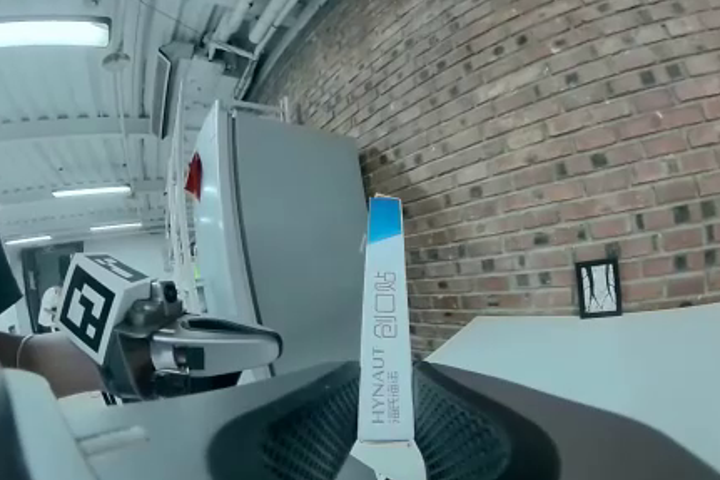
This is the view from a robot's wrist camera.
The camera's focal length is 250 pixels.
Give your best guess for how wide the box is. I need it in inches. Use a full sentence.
To grasp the box, the gripper must open about 0.8 inches.

